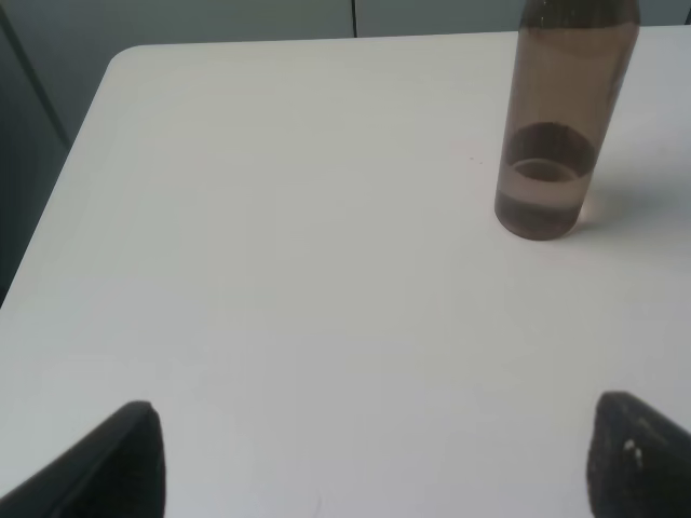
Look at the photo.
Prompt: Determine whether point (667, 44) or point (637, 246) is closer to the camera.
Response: point (637, 246)

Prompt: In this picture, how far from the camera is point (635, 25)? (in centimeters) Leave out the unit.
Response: 35.9

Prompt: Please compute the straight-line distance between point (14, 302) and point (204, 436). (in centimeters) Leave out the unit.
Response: 17.6

